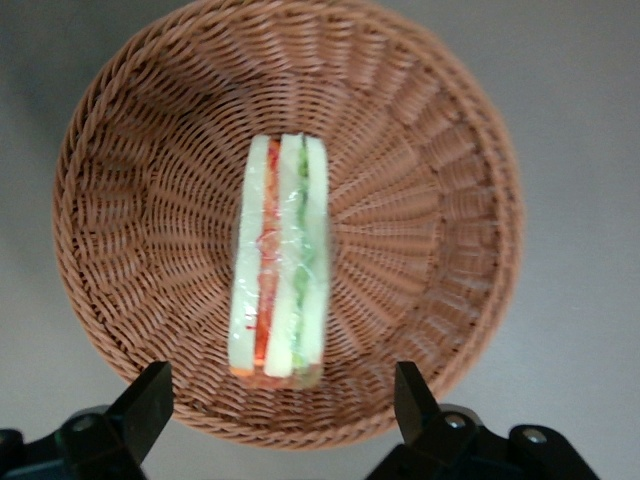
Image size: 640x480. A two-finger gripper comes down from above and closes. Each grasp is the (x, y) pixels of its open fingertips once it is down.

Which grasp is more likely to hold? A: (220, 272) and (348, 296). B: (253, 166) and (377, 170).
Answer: A

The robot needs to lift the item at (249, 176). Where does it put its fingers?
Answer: [[225, 260], [346, 265]]

